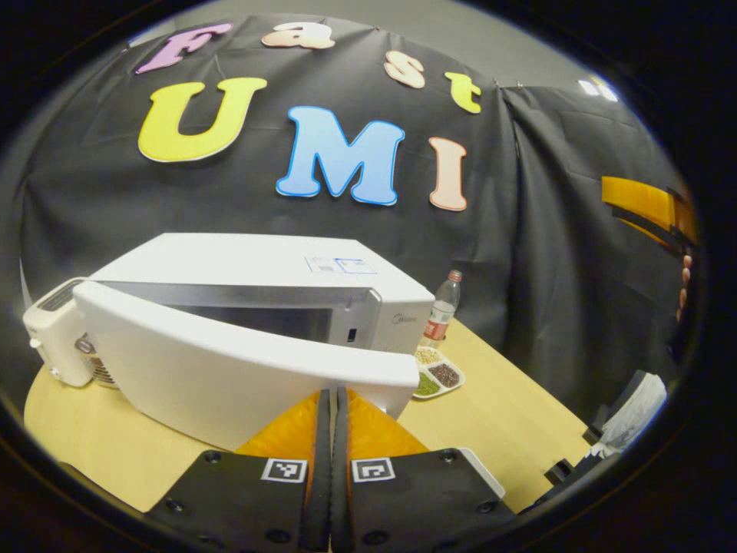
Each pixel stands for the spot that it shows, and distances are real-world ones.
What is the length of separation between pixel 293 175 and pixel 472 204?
645mm

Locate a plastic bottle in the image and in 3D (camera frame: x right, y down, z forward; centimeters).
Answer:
[441,311], at (17.9, 9.4, 57.0)

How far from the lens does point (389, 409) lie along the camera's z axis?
14.5 cm

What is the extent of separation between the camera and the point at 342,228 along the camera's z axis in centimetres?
66.6

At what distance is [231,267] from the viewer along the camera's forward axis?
0.25 m

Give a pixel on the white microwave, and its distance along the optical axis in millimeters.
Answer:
[255, 257], 301 millimeters

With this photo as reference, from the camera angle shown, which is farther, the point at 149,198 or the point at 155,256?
the point at 149,198

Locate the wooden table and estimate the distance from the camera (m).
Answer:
(516, 415), 0.383 m

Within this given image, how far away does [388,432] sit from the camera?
88 mm

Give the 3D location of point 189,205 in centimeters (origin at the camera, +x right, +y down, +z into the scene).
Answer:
(-42.7, -20.3, 45.6)

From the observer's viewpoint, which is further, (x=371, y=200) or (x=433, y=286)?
(x=433, y=286)

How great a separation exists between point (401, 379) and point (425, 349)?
482 millimetres

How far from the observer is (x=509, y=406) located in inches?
16.18

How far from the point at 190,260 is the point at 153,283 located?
0.08m

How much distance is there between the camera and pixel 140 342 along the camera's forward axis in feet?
0.38

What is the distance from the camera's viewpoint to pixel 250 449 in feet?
0.22

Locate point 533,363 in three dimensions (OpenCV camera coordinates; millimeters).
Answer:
(744, 417, 836)

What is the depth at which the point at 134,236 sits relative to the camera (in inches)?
15.44

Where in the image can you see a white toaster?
[51, 330]

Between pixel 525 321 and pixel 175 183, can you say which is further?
pixel 525 321

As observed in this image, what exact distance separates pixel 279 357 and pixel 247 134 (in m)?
0.63
